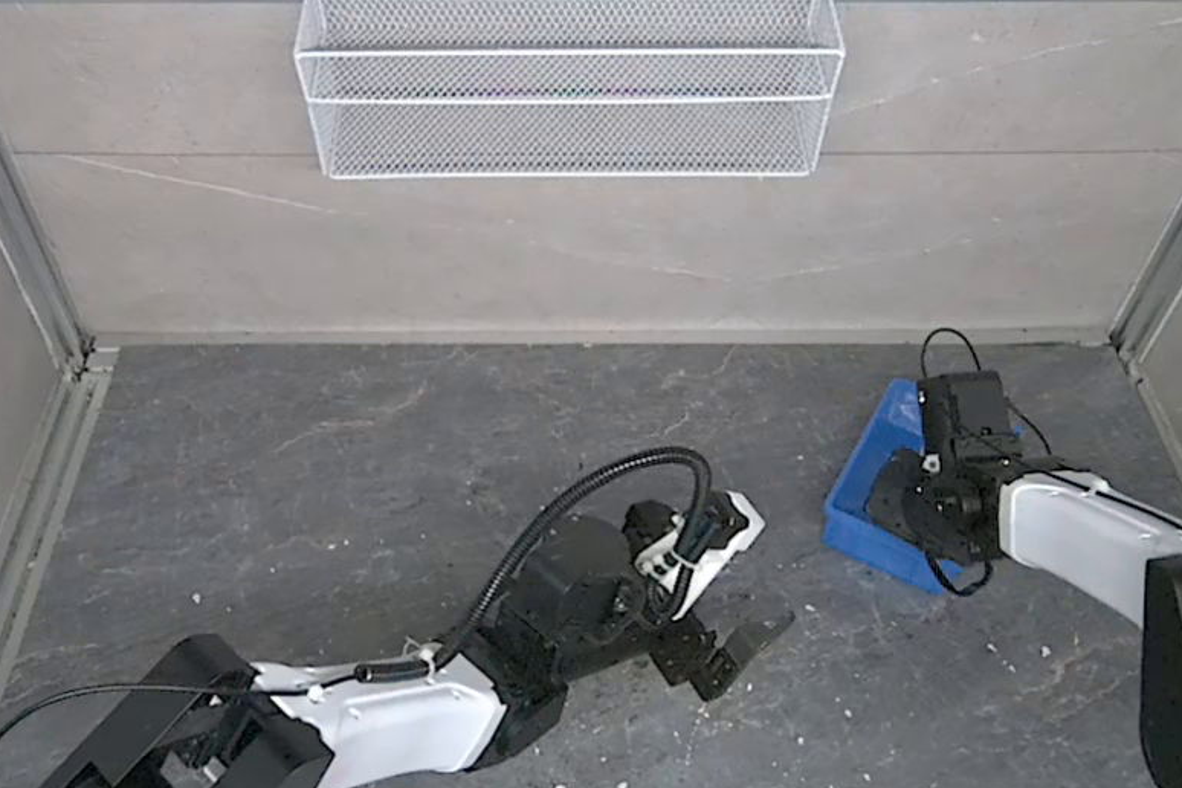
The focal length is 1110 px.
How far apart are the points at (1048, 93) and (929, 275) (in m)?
0.22
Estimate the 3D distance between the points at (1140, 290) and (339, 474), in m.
0.89
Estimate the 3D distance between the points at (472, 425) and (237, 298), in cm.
30.4
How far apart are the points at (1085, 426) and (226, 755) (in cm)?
97.2
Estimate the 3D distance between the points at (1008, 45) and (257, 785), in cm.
90.9
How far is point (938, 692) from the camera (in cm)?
96.7
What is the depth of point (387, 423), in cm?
116.5
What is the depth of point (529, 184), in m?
1.11
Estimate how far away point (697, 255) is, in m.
1.19
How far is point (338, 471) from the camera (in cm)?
112.4
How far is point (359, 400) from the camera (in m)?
1.19
